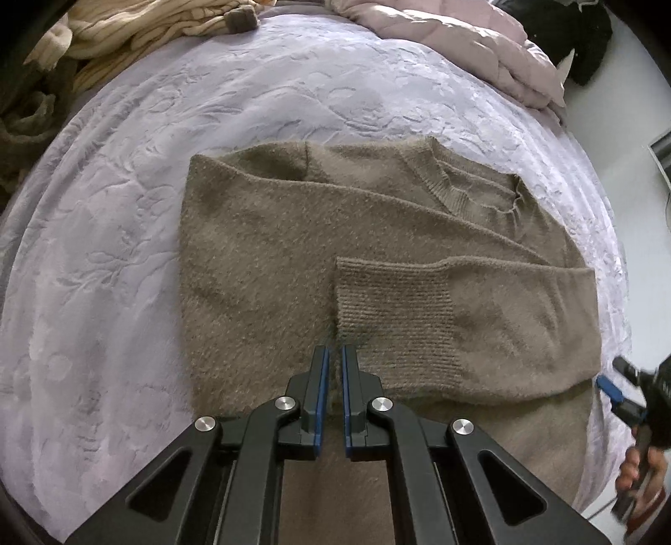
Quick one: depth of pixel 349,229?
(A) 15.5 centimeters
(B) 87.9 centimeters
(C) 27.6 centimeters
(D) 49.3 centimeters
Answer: A
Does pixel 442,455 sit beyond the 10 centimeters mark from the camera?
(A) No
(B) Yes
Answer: A
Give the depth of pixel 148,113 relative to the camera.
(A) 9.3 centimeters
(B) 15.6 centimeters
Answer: B
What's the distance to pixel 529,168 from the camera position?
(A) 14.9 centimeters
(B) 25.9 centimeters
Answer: B
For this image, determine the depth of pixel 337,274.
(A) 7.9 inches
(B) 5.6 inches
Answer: B
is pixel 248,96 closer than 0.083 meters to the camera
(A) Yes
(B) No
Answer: B
